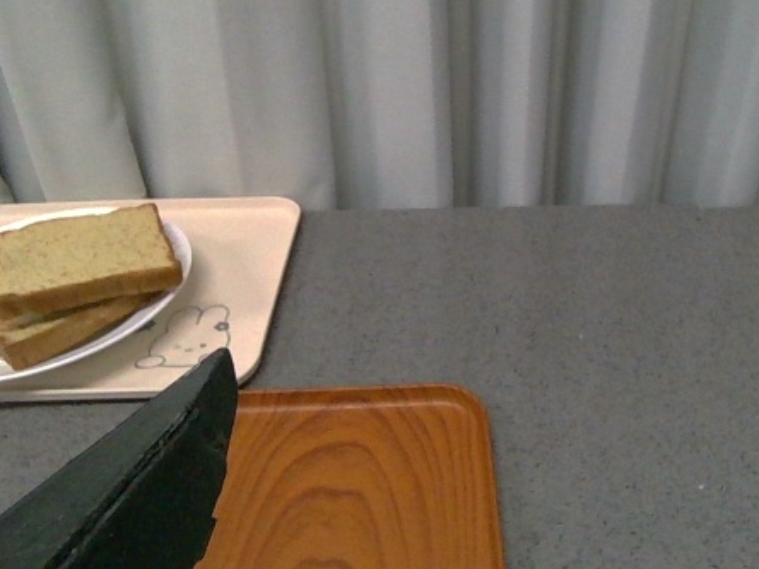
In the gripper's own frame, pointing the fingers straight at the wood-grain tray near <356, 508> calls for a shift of 0.06 metres to the left and 0.28 metres down.
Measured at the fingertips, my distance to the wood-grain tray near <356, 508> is 0.34 metres.
